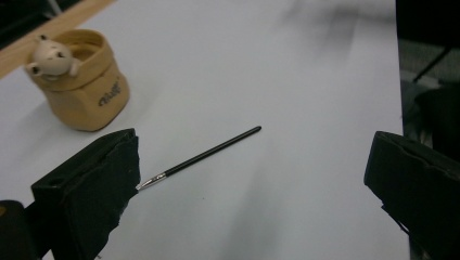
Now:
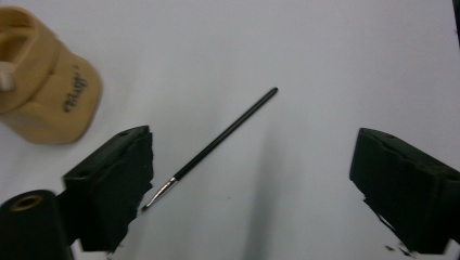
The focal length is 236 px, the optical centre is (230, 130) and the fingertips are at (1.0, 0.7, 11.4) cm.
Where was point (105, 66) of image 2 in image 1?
[136, 85]
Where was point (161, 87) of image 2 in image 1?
[173, 107]
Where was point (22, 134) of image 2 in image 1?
[56, 113]
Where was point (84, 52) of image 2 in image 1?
[124, 74]
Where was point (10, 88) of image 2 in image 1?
[74, 75]
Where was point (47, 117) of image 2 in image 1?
[85, 104]
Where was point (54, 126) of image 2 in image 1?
[87, 113]
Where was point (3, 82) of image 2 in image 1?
[72, 70]
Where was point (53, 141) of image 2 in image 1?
[80, 126]
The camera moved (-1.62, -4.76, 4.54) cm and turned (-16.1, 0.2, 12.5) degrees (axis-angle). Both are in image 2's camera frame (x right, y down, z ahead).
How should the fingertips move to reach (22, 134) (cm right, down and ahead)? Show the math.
In image 1: (56, 113)
Lens distortion: small
Without the rotation = (56, 113) rotated by (16.1, -0.2, -12.5) degrees = (41, 85)
Shift in y = 85 − 134 = -49 px
Pixels from centre = 85 − 130 = -45 px
Depth = (focal length × move down − pixels from centre × move ahead) ÷ shift = (236 × (-4.76) − (-45) × 4.54) ÷ (-49) = (-1123.36 − (-204.3)) ÷ (-49) = -919.06 ÷ (-49) = 18.8 cm
Right of the camera = (x − centre x) × depth ÷ focal length = (22 − 230) × 18.8 ÷ 236 = -16.6 cm
Down from the camera = (y − centre y) × depth ÷ focal length = (134 − 130) × 18.8 ÷ 236 = 0.3 cm
From the fingertips = (right, down, depth) − fingertips = (-16.6, 0.3, 18.8) − (1.0, 0.7, 11.4) = (-17.6, -0.4, 7.4) cm
Would closing now pinch that exact spot? no
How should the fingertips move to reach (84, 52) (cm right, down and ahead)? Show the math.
In image 1: (124, 74)
Lens distortion: small
Without the rotation = (124, 74) rotated by (16.1, -0.2, -12.5) degrees = (94, 26)
Shift in y = 26 − 52 = -26 px
Pixels from centre = 26 − 130 = -104 px
Depth = (focal length × move down − pixels from centre × move ahead) ÷ shift = (236 × (-4.76) − (-104) × 4.54) ÷ (-26) = (-1123.36 − (-472.16)) ÷ (-26) = -651.2 ÷ (-26) = 25.0 cm
Right of the camera ≈ -15.7 cm
Down from the camera ≈ -8.3 cm
From the fingertips = (right, down, depth) − fingertips = (-15.7, -8.3, 25.0) − (1.0, 0.7, 11.4) = (-16.7, -9.0, 13.6) cm
Would closing now pinch that exact spot? no
